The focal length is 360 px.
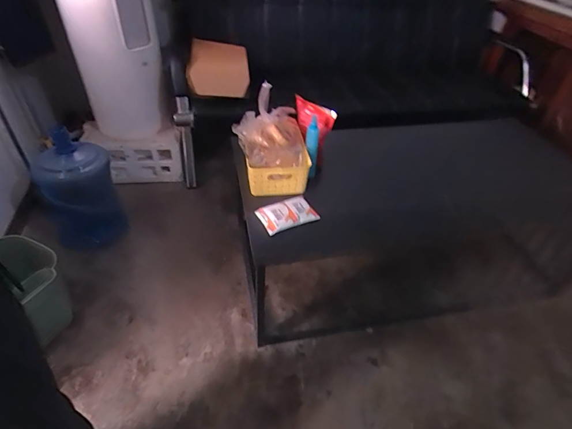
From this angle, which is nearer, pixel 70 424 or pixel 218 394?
pixel 70 424

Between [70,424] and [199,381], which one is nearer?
[70,424]

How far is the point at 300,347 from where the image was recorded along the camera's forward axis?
1.22 metres

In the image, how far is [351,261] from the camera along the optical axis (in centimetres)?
145.4

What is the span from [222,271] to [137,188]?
0.63 metres

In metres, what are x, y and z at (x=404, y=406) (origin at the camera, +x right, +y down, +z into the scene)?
(0.357, 0.579, 1.090)

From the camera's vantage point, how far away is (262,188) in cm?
106.6

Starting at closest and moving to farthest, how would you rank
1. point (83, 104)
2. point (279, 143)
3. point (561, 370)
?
point (279, 143) < point (561, 370) < point (83, 104)

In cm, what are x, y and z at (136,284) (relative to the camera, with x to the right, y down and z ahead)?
(-57.0, 26.7, 138.0)

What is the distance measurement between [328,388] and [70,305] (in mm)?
910

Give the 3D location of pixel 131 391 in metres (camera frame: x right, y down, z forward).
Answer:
(-0.467, 0.535, 1.093)

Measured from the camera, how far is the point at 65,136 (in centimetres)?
129.8

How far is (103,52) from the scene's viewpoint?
148.5cm

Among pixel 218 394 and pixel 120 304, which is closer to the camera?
pixel 218 394

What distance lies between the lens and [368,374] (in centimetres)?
116.0

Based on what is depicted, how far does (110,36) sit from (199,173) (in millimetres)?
661

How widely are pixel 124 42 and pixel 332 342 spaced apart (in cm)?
140.0

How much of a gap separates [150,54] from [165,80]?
5.08 inches

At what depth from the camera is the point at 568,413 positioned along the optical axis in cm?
110.8

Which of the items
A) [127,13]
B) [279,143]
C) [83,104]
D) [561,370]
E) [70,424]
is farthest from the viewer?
[83,104]

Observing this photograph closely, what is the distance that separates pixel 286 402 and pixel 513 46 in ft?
6.63

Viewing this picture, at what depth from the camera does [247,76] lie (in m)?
1.65

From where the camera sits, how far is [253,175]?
1.04 metres
